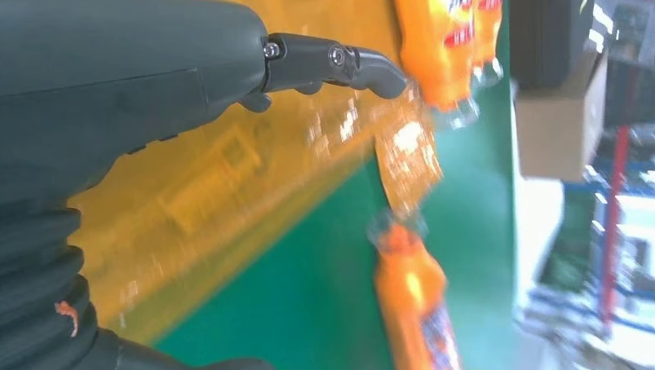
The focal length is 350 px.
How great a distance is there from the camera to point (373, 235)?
408mm

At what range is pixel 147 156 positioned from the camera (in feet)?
0.702

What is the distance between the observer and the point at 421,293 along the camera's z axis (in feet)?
1.301

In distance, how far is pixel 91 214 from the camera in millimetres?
195

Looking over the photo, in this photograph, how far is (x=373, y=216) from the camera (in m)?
0.412
